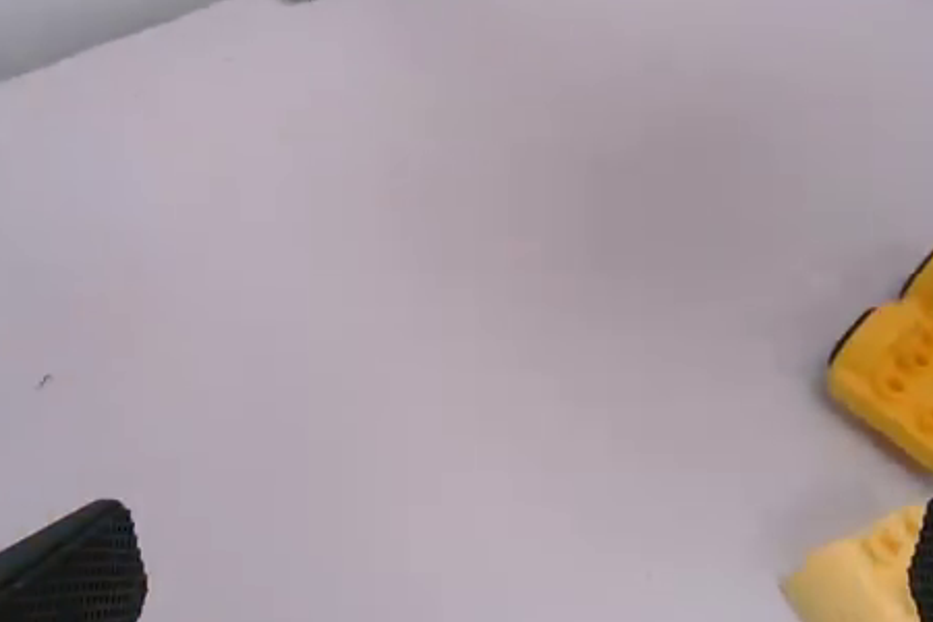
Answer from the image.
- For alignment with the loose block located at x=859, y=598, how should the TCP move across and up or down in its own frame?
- Move 92 millimeters right and 112 millimeters down.
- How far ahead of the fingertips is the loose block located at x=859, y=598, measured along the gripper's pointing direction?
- 87 millimeters along the approach axis.
